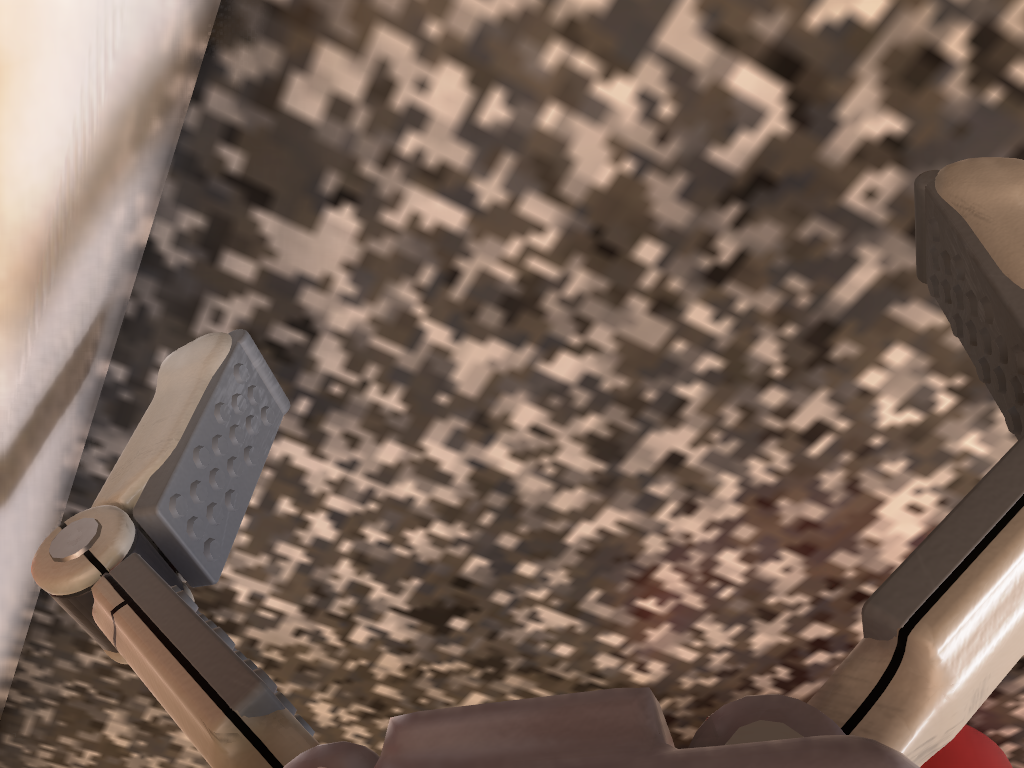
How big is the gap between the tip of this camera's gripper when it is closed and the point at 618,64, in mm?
35

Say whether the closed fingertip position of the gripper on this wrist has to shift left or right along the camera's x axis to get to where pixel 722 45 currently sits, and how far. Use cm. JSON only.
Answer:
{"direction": "right", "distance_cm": 2.2}

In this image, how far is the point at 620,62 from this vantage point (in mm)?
132

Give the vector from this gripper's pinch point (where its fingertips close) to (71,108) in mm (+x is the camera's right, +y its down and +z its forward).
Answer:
(-46, -12, -49)

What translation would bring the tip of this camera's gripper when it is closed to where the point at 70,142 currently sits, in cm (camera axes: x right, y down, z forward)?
(-4.8, -1.0, -4.5)

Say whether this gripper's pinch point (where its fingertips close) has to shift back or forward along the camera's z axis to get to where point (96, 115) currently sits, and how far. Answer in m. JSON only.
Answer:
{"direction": "back", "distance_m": 0.041}

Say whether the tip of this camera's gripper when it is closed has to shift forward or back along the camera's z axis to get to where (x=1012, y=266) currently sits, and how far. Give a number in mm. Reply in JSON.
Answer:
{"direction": "back", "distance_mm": 35}

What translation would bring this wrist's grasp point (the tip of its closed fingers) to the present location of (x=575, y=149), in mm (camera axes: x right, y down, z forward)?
(2, -24, 12)

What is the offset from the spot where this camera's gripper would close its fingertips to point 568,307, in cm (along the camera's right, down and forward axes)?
(0.2, -0.1, 3.1)

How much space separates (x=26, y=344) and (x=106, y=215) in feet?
0.066

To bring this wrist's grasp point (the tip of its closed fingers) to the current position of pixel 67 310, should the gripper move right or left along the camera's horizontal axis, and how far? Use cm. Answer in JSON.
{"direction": "left", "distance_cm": 6.2}

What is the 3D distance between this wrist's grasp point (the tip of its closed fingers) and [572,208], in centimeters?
2.5

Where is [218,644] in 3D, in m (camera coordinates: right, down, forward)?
(-0.028, 0.025, 0.088)

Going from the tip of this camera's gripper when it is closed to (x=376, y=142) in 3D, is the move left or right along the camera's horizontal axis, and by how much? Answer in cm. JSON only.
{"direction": "left", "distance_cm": 2.9}

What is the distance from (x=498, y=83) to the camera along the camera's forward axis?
0.443ft

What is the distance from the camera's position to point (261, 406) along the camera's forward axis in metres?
0.134

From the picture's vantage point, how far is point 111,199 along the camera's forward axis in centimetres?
11.0

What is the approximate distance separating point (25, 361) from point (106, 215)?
0.81 inches

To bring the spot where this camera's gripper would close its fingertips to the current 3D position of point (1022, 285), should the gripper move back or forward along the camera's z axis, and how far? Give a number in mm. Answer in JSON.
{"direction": "back", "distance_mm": 37}

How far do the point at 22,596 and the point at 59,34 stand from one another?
0.147 meters
